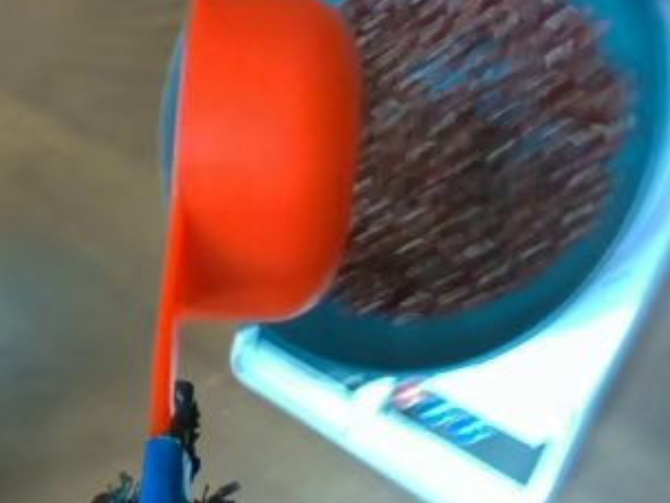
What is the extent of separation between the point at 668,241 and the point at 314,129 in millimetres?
189

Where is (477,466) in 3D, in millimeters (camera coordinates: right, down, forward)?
(55, 86, 301)

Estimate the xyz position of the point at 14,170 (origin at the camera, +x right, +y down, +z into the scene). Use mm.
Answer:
(-224, -57, 473)

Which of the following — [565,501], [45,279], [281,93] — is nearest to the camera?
[281,93]

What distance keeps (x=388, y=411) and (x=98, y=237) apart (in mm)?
218

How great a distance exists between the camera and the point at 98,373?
429 millimetres

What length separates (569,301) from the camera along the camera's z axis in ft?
0.665

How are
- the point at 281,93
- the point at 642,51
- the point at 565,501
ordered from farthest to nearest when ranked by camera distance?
the point at 565,501, the point at 642,51, the point at 281,93

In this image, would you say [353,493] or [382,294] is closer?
[382,294]

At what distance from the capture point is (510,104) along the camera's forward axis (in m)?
0.267

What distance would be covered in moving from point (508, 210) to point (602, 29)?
64 millimetres

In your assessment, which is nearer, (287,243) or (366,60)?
(287,243)

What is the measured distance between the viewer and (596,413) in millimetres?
298

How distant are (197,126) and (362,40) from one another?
18.8cm

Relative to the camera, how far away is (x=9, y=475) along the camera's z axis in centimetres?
47.1

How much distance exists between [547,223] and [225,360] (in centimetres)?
19.1

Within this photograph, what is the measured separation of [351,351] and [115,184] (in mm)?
237

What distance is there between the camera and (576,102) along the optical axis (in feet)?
0.839

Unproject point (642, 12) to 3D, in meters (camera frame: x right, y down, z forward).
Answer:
(0.083, -0.066, 0.220)

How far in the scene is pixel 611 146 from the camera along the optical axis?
0.249 meters

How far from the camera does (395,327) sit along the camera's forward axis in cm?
27.3

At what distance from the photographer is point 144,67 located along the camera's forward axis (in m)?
0.415

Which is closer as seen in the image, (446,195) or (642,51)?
(642,51)
